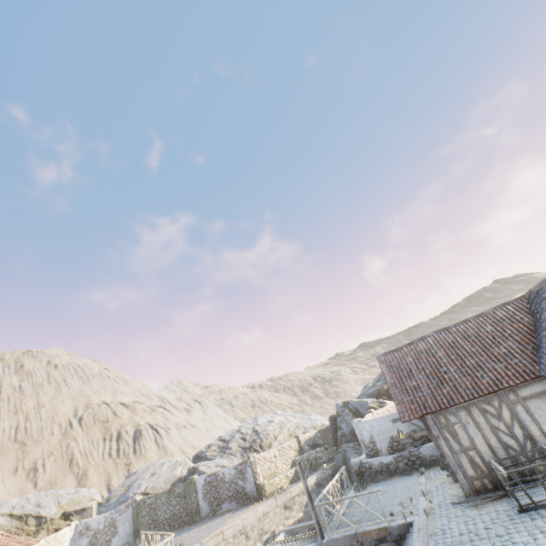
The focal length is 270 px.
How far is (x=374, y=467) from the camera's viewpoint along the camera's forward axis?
16.9 meters

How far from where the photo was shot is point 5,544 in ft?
62.6

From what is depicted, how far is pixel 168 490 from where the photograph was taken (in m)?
25.4

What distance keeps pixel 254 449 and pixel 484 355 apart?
2766 cm

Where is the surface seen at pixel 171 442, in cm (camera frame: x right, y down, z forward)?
(-2051, 3435, 5538)

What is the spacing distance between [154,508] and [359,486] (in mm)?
20272

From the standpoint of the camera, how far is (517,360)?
11.1m

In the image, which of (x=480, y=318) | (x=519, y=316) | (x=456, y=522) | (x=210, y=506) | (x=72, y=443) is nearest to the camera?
(x=456, y=522)

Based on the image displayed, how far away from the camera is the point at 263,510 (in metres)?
19.5

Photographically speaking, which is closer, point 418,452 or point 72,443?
point 418,452

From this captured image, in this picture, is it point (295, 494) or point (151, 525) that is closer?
point (295, 494)

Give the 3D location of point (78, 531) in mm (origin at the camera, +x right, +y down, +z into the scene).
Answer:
(-17885, 23859, 25156)

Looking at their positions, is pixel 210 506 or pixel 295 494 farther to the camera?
pixel 210 506

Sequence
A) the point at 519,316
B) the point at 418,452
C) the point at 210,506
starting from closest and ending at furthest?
the point at 519,316
the point at 418,452
the point at 210,506

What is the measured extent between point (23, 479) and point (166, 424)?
2407cm

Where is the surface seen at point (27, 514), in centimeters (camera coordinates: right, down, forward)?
(-2358, 2317, 2625)

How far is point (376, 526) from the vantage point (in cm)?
1072

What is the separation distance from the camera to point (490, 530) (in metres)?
8.02

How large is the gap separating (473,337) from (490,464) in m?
5.35

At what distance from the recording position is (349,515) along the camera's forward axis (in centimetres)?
1279

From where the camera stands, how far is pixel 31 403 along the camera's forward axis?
6147cm

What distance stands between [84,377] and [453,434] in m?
94.7

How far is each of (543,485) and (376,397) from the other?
24296 millimetres
